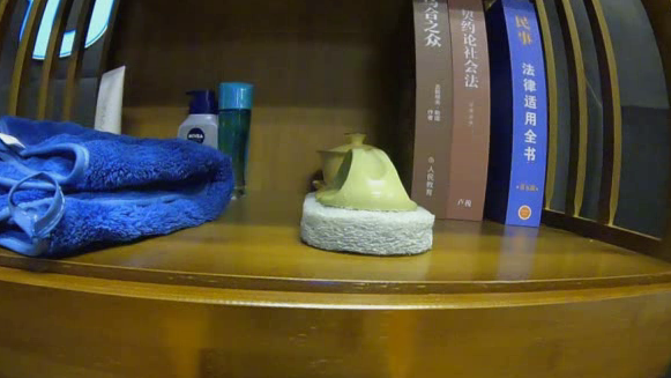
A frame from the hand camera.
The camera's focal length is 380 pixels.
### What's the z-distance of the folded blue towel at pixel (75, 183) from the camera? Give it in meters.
0.150 m

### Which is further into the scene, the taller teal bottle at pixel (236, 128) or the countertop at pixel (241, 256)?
the taller teal bottle

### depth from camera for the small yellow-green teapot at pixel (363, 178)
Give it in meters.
0.200 m

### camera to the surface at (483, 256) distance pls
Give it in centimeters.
19.1 cm

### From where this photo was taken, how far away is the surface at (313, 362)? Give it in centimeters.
12.1 cm

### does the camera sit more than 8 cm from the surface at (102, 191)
yes

